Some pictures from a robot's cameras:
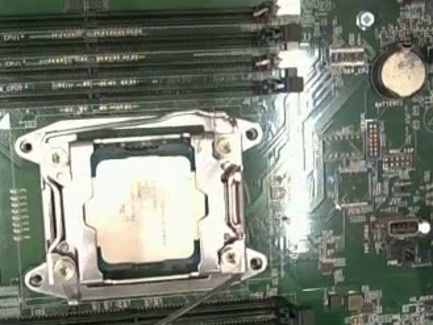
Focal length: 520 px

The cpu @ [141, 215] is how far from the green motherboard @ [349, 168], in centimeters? 9.6cm
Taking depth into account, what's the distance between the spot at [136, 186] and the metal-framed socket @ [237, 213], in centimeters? 4.5cm
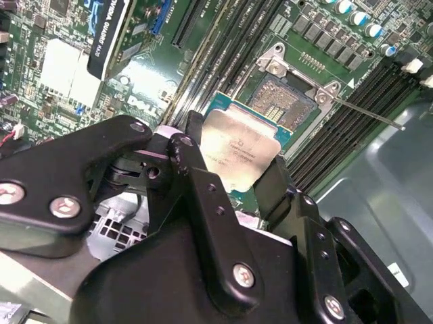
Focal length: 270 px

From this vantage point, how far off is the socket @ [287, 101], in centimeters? 22.1cm
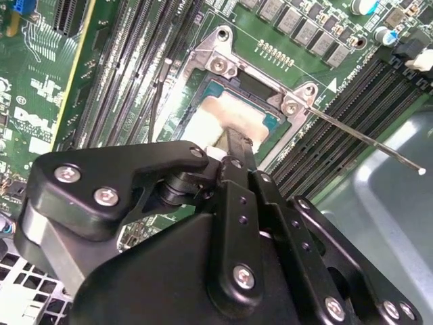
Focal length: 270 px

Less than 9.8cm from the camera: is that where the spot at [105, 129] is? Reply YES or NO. NO
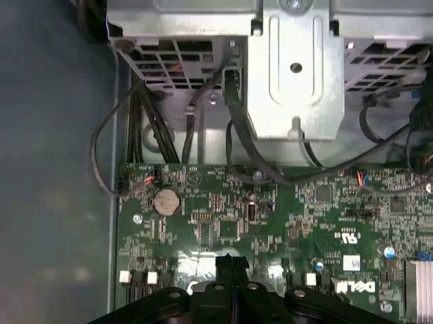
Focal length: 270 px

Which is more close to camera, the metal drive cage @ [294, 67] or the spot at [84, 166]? the metal drive cage @ [294, 67]
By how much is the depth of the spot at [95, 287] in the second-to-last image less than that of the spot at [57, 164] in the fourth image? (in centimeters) 9.0cm
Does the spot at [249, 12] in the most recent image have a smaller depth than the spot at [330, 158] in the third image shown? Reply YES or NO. YES
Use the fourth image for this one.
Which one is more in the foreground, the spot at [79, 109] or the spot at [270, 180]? the spot at [79, 109]
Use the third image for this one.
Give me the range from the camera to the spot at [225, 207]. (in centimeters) 8.3cm
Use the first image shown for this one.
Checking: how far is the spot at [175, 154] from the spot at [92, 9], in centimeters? 6.9cm
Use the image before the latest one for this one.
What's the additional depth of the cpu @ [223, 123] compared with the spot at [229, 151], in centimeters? 2.4cm
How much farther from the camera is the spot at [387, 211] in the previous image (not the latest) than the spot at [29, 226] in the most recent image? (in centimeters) 2.9cm
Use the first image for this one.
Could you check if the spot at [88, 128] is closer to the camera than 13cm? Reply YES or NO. NO
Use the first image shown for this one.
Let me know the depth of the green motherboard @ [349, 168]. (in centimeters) 24.2cm
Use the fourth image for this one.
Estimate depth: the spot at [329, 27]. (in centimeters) 14.0cm
